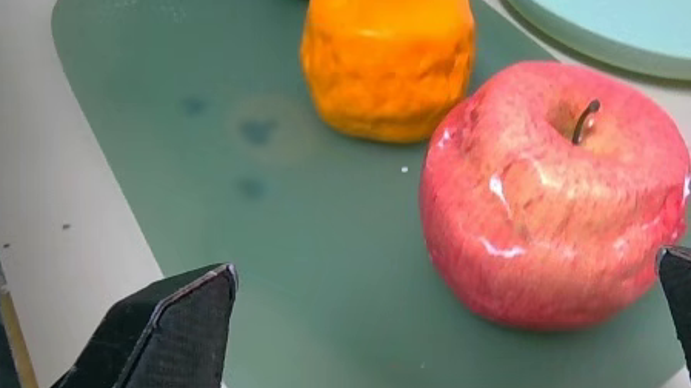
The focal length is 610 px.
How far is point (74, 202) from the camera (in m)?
0.22
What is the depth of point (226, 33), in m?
0.29
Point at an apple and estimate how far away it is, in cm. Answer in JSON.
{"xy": [554, 179], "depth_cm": 15.8}
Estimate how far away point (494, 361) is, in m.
0.19
